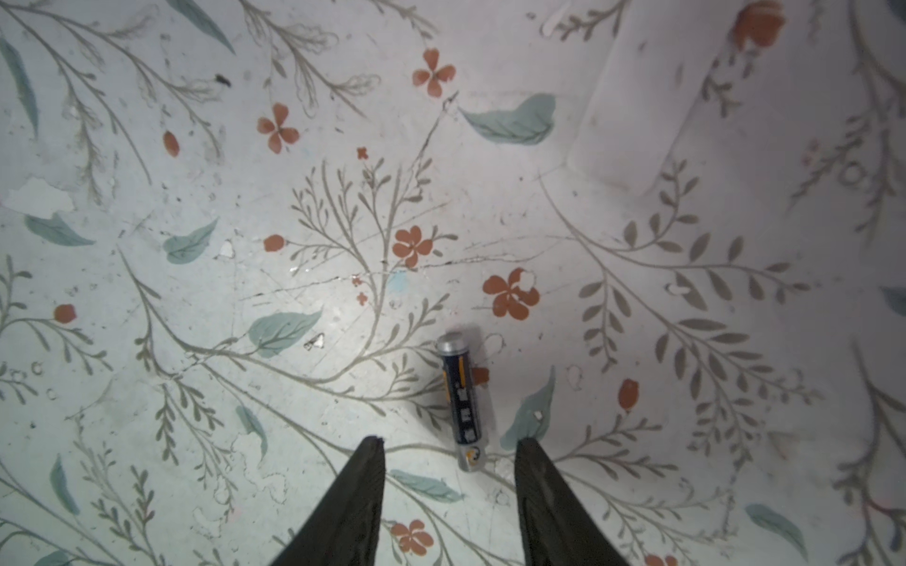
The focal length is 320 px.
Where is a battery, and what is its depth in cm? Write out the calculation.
Position in the image: (451, 343)
Endpoints: (449, 332), (475, 468)
Size in pixels = √((475 - 449)² + (468 - 332)²) = 138 px
True size ≈ 4.5 cm
Distance = focal length · true size / size in pixels = 320 · 4.5 / 138 = 10.4 cm
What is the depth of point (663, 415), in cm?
10.2
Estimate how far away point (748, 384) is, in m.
0.097
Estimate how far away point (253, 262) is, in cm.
11.4
